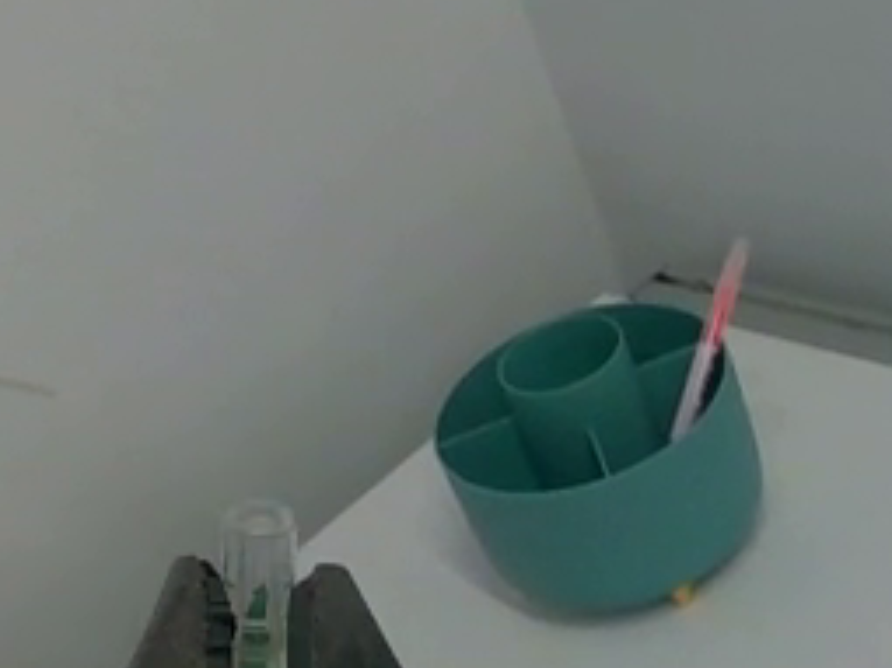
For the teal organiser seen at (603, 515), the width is 0.137 m.
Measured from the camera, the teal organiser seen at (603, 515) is 0.615 m away.
